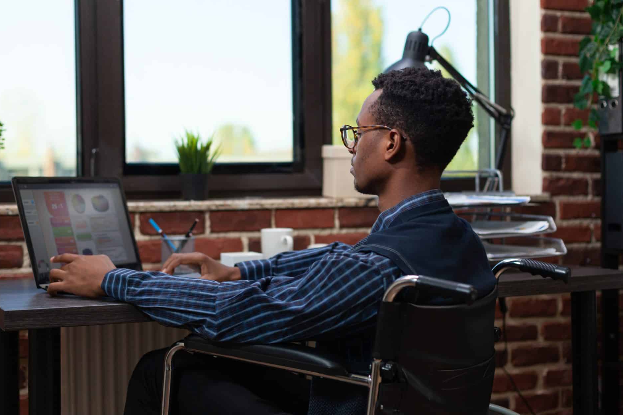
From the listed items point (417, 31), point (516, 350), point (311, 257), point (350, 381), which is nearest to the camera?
point (350, 381)

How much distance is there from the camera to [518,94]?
2.51 m

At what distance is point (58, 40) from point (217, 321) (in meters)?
1.30

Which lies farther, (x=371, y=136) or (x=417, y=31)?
(x=417, y=31)

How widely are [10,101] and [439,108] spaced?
4.63ft

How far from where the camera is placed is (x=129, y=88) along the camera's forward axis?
2.21 meters

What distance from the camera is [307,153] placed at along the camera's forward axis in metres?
2.36

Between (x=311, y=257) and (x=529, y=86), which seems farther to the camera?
(x=529, y=86)

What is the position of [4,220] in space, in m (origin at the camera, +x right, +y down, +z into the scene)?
(-0.82, 0.03, 1.92)

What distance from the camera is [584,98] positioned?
2.36 metres

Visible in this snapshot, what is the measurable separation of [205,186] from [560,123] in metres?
1.22

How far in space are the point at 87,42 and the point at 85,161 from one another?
0.36 meters

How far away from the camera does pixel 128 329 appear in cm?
190

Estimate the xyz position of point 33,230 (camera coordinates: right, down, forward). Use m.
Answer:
(-0.62, 0.05, 1.60)

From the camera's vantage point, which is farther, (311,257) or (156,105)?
(156,105)

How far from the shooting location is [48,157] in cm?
213

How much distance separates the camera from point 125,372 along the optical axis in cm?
191

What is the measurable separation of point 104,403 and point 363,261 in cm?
108

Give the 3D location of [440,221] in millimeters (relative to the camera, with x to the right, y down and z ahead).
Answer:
(212, 23, 1174)

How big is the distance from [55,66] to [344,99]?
3.01 feet

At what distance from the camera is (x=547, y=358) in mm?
2461

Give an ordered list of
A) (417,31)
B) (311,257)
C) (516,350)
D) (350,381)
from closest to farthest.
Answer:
(350,381) < (311,257) < (417,31) < (516,350)

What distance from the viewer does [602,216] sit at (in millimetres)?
2341
